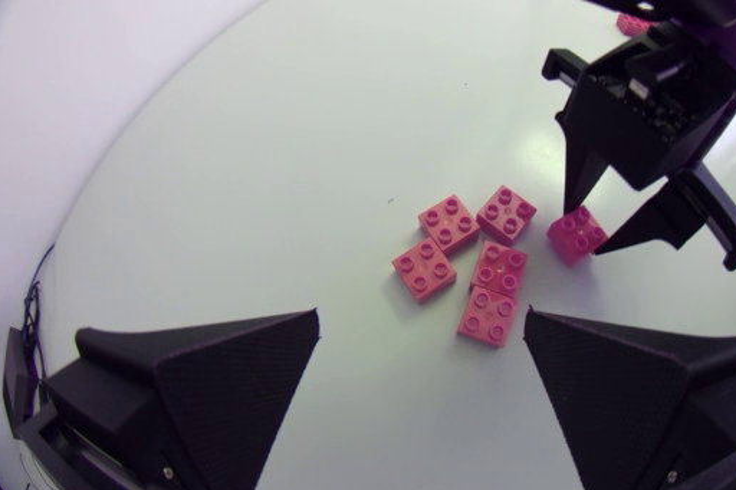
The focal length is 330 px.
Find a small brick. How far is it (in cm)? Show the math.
Location: (426, 272)
Edge pixels: (410, 248), (438, 290)
Apparent size = sqrt((438 - 410)^2 + (290 - 248)^2) = 50 px
Actual size: about 3.3 cm
Distance from the camera = focal length * actual size / apparent size = 330 * 3.3 / 50 = 21.8 cm
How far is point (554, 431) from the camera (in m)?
0.177
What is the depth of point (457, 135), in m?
0.273
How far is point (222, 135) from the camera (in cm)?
30.9
